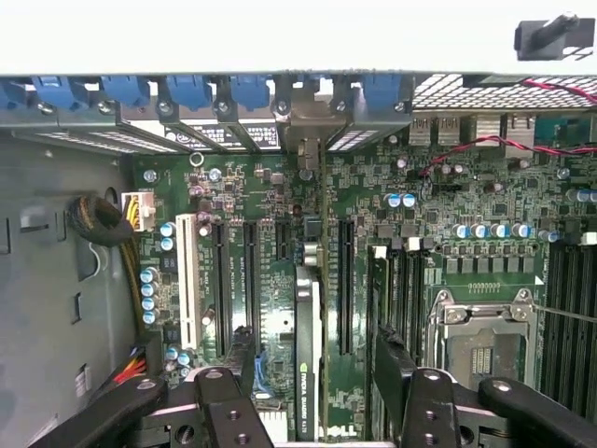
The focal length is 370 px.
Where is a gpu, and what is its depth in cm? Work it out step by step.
Pixel: (306, 355)
Edges: (296, 353), (321, 353)
Span in the image = 321 - 296 = 25 px
Actual span ~ 1.2 cm
Distance from the camera = focal length * actual span / span in the image = 370 * 1.2 / 25 = 17.8 cm
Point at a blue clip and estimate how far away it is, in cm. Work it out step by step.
Pixel: (191, 91)
Edges: (169, 93), (210, 91)
Span in the image = sqrt((210 - 169)**2 + (93 - 91)**2) = 41 px
Actual span ~ 1.3 cm
Distance from the camera = focal length * actual span / span in the image = 370 * 1.3 / 41 = 11.7 cm
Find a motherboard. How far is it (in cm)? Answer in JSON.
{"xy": [373, 243], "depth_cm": 24.3}
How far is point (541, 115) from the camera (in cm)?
20.9
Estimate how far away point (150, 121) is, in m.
0.13
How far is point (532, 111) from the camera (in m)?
0.20
